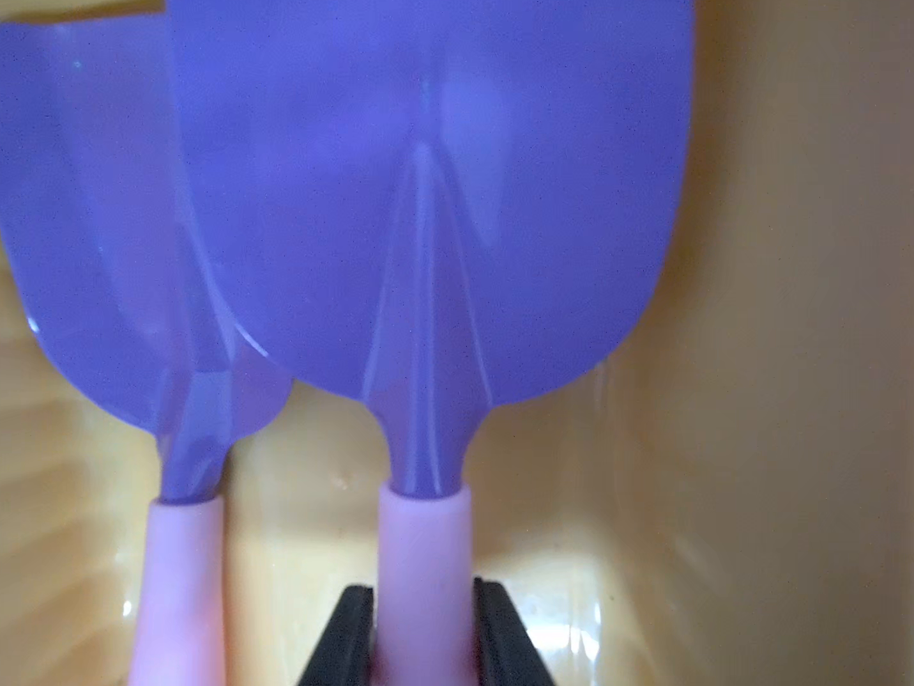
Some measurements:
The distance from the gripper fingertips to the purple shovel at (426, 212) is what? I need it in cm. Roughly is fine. About 8 centimeters.
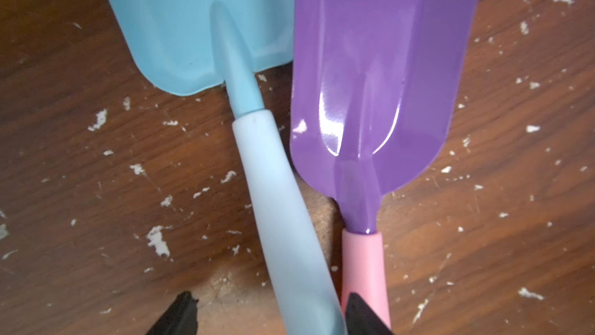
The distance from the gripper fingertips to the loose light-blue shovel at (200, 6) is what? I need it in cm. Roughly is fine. About 11 centimeters.
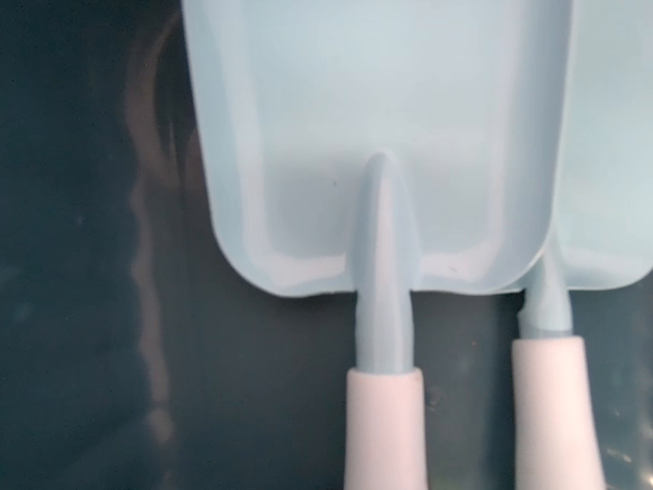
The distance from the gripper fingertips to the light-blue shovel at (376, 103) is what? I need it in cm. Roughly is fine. About 9 centimeters.
